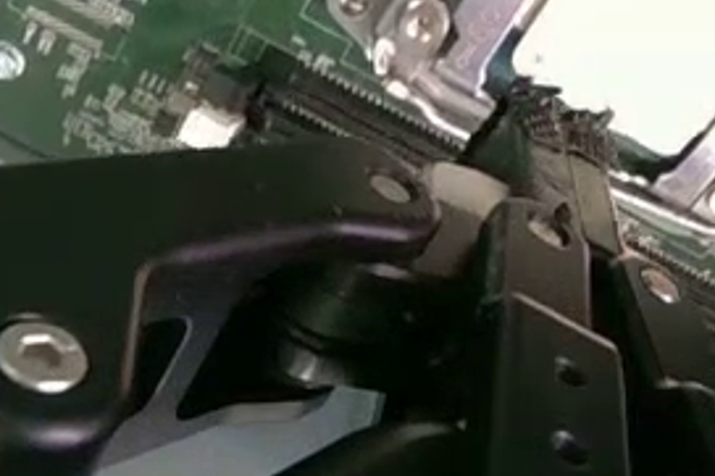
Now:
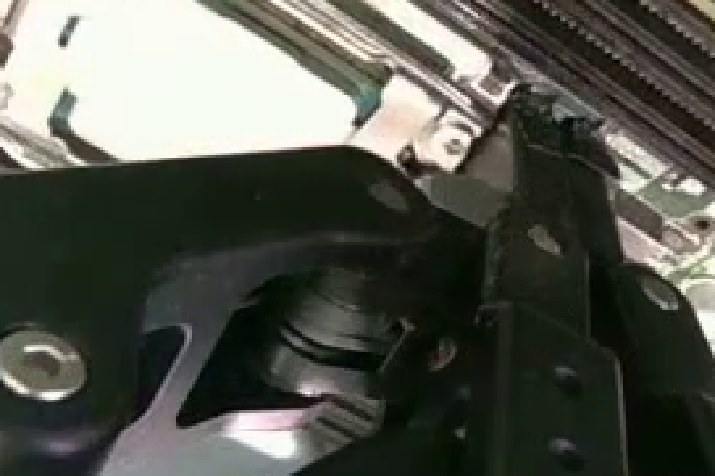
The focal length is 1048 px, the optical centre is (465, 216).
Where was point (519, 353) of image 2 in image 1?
on the gripper
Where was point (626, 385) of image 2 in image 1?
on the gripper
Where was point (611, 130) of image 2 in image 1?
out of view
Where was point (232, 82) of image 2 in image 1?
out of view
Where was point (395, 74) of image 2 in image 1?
out of view
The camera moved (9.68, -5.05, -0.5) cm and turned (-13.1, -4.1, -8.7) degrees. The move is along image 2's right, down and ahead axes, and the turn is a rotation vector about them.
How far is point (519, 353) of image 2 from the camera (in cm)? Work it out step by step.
Match in image 1: it moves with the camera, so can't triangulate
Estimated depth ≈ 9.1 cm
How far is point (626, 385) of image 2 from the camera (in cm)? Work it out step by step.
Match in image 1: it moves with the camera, so can't triangulate
Estimated depth ≈ 10.7 cm
